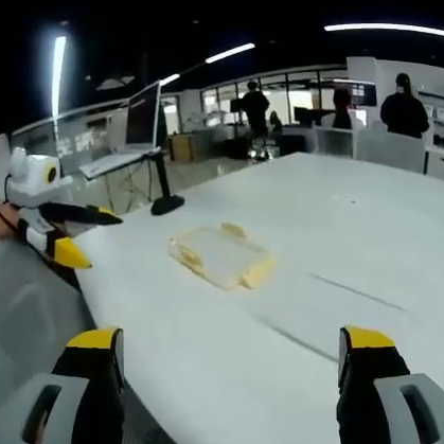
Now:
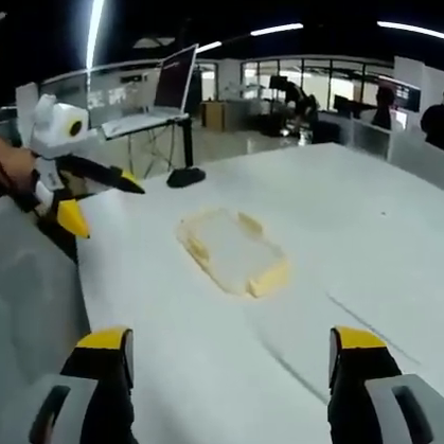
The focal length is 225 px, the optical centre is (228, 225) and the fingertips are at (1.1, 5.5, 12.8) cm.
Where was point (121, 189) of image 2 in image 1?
[103, 224]
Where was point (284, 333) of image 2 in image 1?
[281, 311]
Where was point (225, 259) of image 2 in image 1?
[217, 263]
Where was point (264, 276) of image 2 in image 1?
[253, 270]
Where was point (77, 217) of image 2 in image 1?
[75, 252]
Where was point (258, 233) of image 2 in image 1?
[242, 238]
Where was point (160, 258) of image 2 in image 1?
[158, 272]
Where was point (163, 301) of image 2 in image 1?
[167, 306]
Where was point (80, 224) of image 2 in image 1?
[79, 257]
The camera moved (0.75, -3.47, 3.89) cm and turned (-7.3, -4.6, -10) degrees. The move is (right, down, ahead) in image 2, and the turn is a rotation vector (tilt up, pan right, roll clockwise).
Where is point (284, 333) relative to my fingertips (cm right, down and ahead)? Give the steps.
Match in image 1: (281, 311)
Lens distortion: too large to triangulate
Depth by eye ≈ 22.2 cm
Right of the camera ≈ 6.2 cm
Down from the camera ≈ 11.9 cm
From the fingertips = (right, down, depth) - fingertips = (6.2, 11.9, 22.2) - (1.1, 5.5, 12.8) = (5.1, 6.4, 9.4) cm
Would the fingertips close on that exact spot? no
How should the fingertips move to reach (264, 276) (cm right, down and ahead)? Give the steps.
Match in image 1: (253, 270)
Lens distortion: small
Without the rotation = (253, 270) rotated by (7.3, 4.6, 10) degrees = (265, 246)
Parallax in y = 246 - 276 = -30 px
Pixels from centre = 246 - 225 = 21 px
Depth = (focal length · move down - pixels from centre · move ahead) / parallax = (225 · (-3.47) - 21 · 3.89) / (-30) = (-780.75 - 81.69) / (-30) = -862.44 / (-30) = 28.7 cm
Right of the camera ≈ 4.8 cm
Down from the camera ≈ 6.8 cm
From the fingertips = (right, down, depth) - fingertips = (4.8, 6.8, 28.7) - (1.1, 5.5, 12.8) = (3.7, 1.3, 15.9) cm
Would the fingertips close on that exact spot? no
